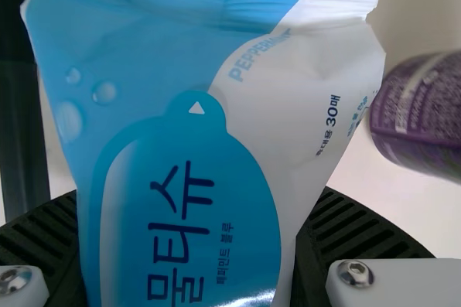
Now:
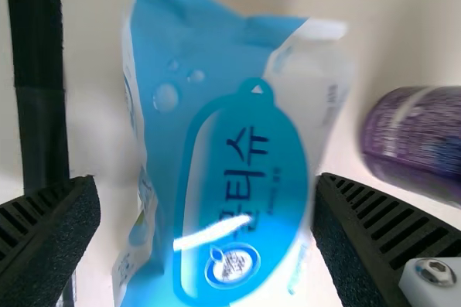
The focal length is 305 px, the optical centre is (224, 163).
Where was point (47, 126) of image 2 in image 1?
[20, 101]
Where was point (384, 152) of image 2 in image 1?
[395, 128]
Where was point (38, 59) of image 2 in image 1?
[7, 29]
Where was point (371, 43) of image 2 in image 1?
[380, 5]
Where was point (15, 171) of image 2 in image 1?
out of view
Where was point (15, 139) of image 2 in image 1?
out of view
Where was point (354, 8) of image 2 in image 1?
out of view
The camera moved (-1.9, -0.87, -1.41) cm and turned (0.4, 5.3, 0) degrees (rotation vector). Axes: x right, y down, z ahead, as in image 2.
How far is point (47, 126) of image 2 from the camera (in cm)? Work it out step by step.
Same point in image 1: (20, 101)
Lens distortion: small
Corrected for the turn = (20, 101) rotated by (-0.4, -5.3, 0) degrees = (-23, 99)
Shift in x = -23 - 47 = -70 px
Pixels from centre = -23 - 224 = -247 px
Depth = (focal length · move right - pixels from centre · move ahead) / shift = (305 · (-1.9) - (-247) · (-1.41)) / (-70) = (-579.5 - 348.27) / (-70) = -927.77 / (-70) = 13.3 cm
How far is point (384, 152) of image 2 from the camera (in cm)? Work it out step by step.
Same point in image 1: (395, 128)
Lens distortion: small
Corrected for the turn = (395, 128) rotated by (-0.4, -5.3, 0) degrees = (360, 132)
Shift in x = 360 - 384 = -24 px
Pixels from centre = 360 - 224 = 136 px
Depth = (focal length · move right - pixels from centre · move ahead) / shift = (305 · (-1.9) - 136 · (-1.41)) / (-24) = (-579.5 - (-191.76)) / (-24) = -387.74 / (-24) = 16.2 cm
